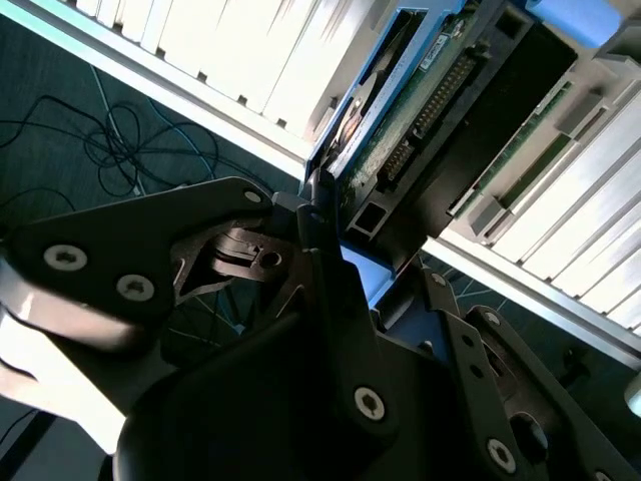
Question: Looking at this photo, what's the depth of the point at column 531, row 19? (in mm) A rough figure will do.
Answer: I'd say 100mm.

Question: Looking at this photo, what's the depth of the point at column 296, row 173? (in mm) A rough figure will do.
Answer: I'd say 382mm.

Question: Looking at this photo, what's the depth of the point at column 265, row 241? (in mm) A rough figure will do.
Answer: I'd say 109mm.

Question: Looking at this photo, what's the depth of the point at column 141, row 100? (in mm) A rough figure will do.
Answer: I'd say 1194mm.

